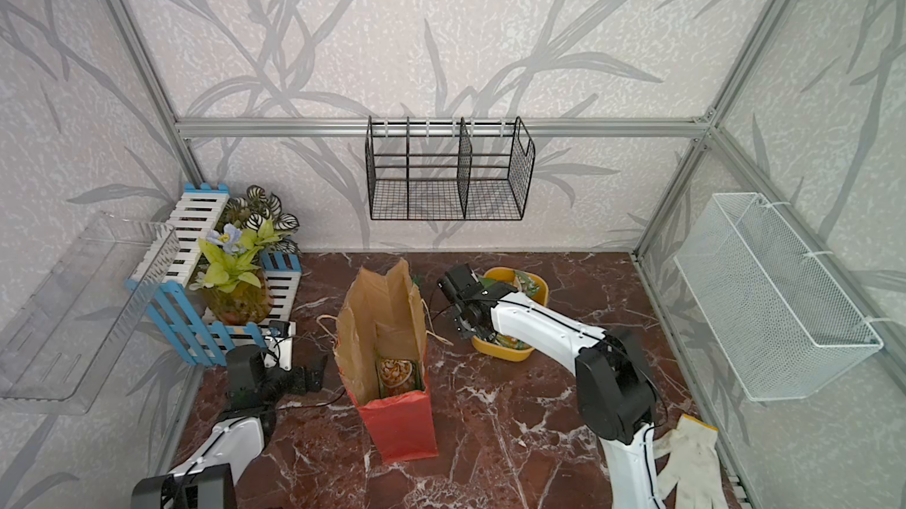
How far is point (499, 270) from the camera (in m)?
1.106
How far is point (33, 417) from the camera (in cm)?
64.1
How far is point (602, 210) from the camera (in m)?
1.183
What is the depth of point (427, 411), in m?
0.710
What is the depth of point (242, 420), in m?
0.634
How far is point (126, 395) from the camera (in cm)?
84.2
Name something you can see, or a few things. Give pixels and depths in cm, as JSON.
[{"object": "red paper bag", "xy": [384, 336], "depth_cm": 102.0}, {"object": "green soup packet front", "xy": [397, 376], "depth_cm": 95.9}, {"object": "black wire basket", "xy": [416, 169], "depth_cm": 107.8}, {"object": "clear acrylic shelf", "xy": [60, 348], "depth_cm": 68.5}, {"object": "blue white slatted rack", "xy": [161, 286], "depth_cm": 79.2}, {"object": "glass vase with plants", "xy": [252, 220], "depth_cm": 89.9}]
